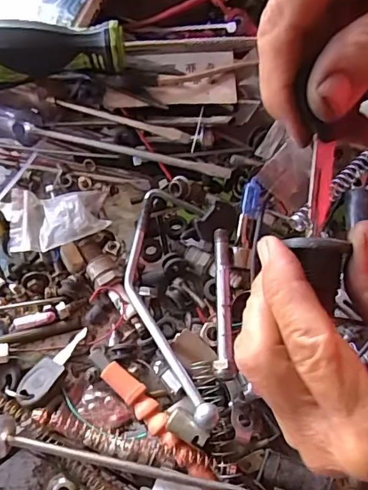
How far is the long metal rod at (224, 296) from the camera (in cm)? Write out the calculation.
Edge pixels: (217, 229), (226, 381)
True size ≈ 9.6 cm
Size in pixels = √((226 - 217)² + (381 - 229)²) = 152 px
Focal length ≈ 470 px
Distance = focal length × true size / size in pixels = 470 × 9.6 / 152 = 29.7 cm
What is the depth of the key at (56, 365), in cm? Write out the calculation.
Edge pixels: (84, 328), (21, 405)
True size ≈ 6.4 cm
Size in pixels = √((84 - 21)² + (405 - 328)²) = 99 px
Distance = focal length × true size / size in pixels = 470 × 6.4 / 99 = 30.4 cm
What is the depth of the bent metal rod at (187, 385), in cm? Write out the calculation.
Edge pixels: (182, 200), (199, 427)
True size ≈ 14.6 cm
Size in pixels = √((199 - 182)² + (427 - 200)²) = 228 px
Distance = focal length × true size / size in pixels = 470 × 14.6 / 228 = 30.1 cm
